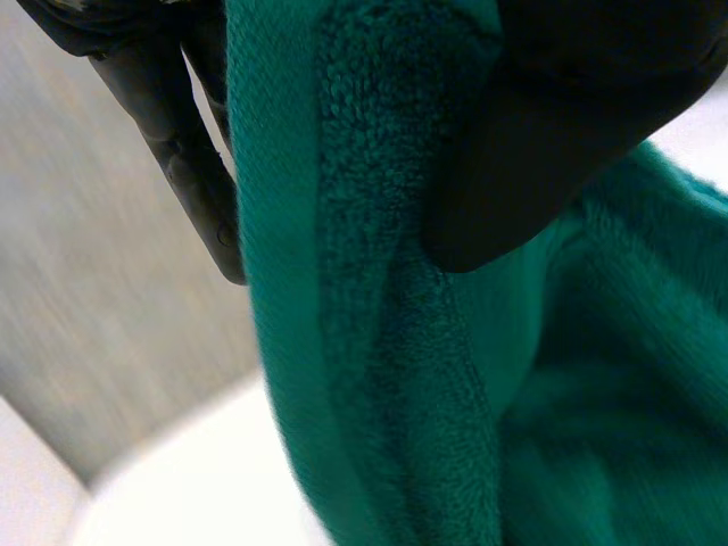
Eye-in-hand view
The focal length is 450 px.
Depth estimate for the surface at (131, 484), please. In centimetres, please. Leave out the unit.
52.7
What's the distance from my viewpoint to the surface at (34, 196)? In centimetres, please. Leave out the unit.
53.1
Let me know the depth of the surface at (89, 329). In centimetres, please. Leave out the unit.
57.2
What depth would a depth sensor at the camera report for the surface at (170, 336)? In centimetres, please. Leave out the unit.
60.5
